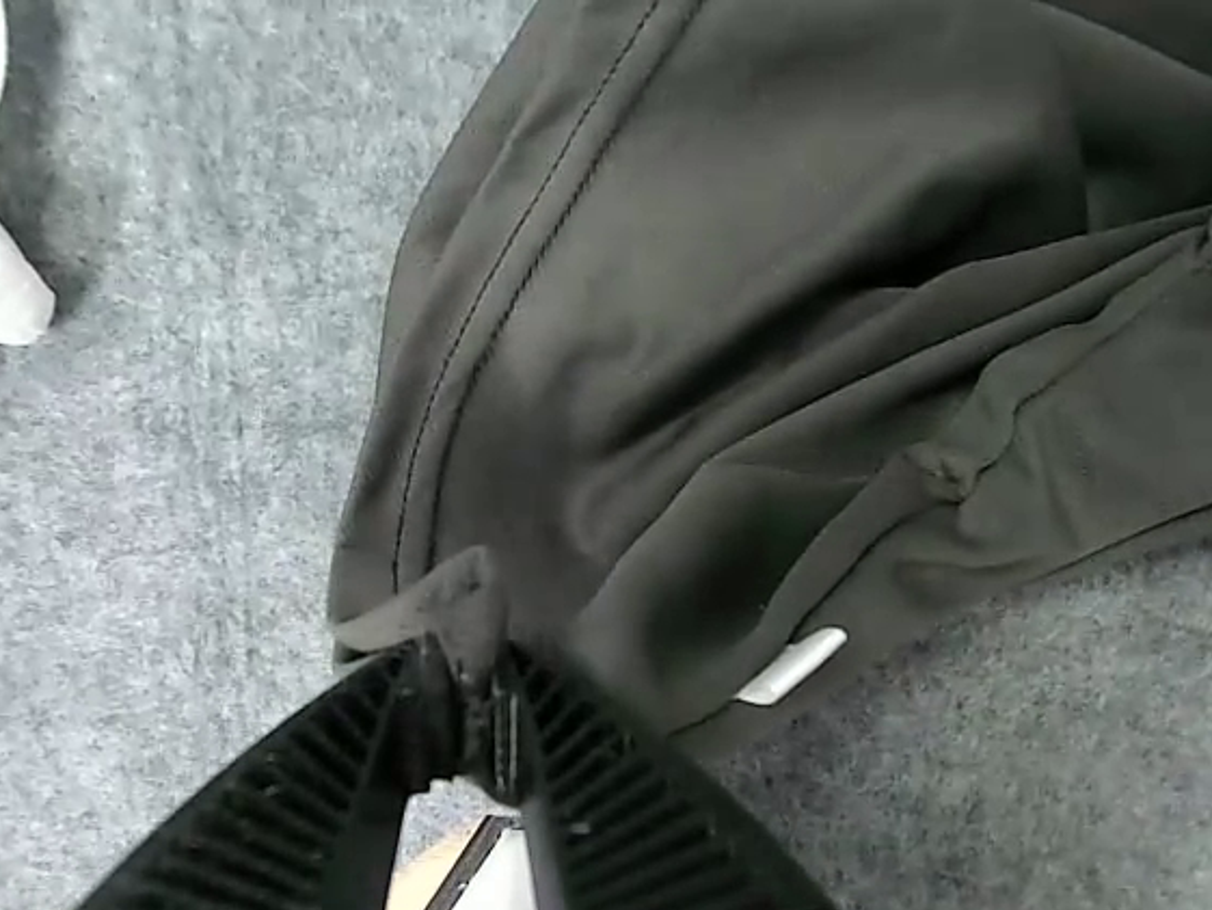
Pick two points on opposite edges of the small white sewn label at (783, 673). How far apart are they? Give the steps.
Physical size ≈ 2.2 cm
Endpoints: (750, 701), (838, 628)
Size in the image = √((838 - 750)² + (701 - 628)²) = 114 px
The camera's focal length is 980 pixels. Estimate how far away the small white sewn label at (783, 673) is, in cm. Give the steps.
Distance from the camera = focal length · physical size / size in the image = 980 · 2.2 / 114 = 18.9 cm
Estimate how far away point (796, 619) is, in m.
0.187
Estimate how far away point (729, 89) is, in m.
0.187
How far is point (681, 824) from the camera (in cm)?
9.3
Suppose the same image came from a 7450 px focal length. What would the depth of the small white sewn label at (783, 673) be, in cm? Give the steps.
Distance from the camera = focal length · physical size / size in the image = 7450 · 2.2 / 114 = 143.8 cm
